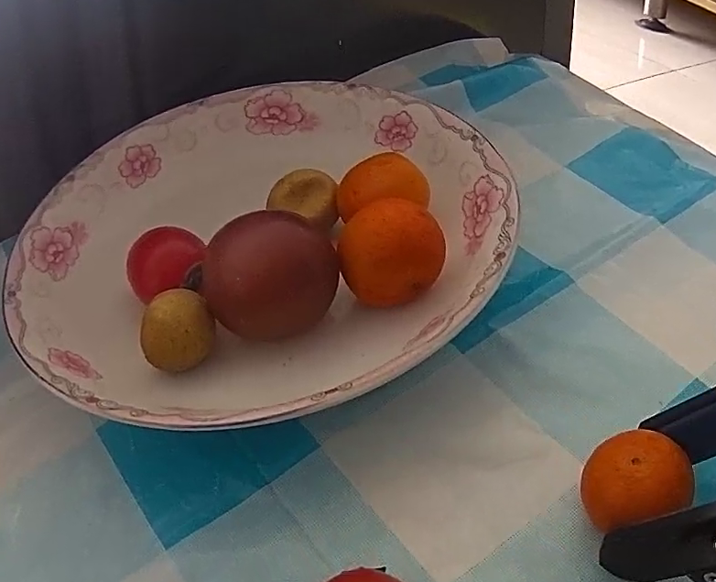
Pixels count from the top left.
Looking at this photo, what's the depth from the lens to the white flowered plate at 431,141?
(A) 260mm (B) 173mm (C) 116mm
A
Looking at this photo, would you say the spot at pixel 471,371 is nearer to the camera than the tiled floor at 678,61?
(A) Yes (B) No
A
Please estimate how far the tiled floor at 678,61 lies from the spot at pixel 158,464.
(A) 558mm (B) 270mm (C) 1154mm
C
